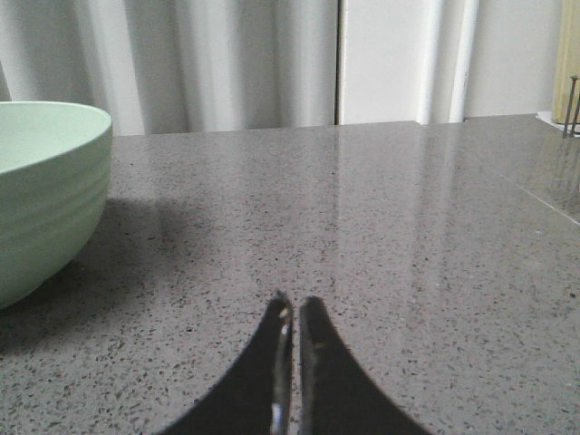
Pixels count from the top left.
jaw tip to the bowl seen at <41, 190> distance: 6.4 inches
